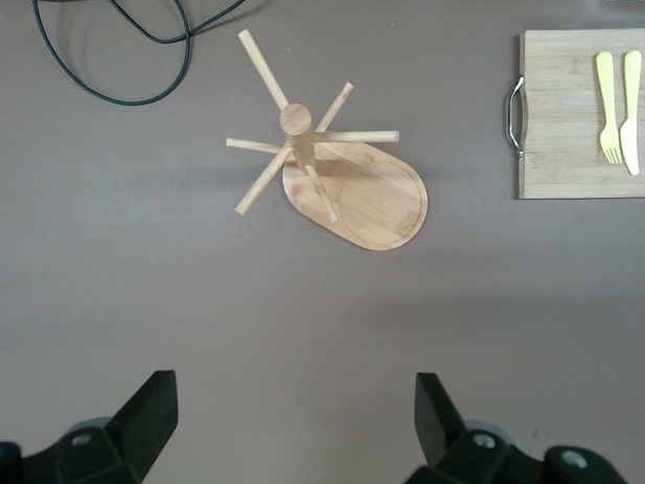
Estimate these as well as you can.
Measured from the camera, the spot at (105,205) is 59.9cm away.
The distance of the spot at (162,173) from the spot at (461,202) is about 44.5cm.
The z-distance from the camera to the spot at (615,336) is 61.0cm.
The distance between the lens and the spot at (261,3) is 58.6cm.
